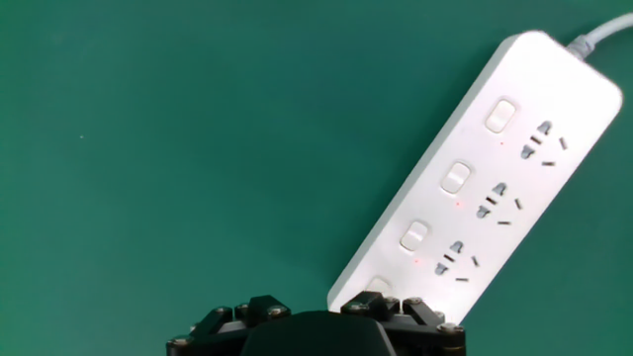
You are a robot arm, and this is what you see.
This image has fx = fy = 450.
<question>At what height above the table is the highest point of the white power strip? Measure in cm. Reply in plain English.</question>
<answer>It reaches 2.7 centimetres.</answer>
